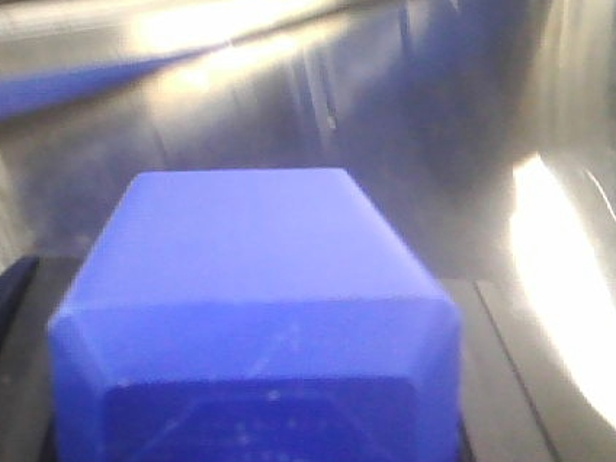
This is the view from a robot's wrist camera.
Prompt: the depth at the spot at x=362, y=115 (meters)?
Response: Around 0.526m

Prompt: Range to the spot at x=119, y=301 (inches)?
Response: Around 2.9in

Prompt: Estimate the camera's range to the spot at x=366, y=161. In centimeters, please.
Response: Around 50.0cm

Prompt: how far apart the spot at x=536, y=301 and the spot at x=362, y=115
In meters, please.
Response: Around 0.177m

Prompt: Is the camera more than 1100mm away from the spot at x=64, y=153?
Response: No

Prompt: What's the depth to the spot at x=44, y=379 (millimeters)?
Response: Around 87mm

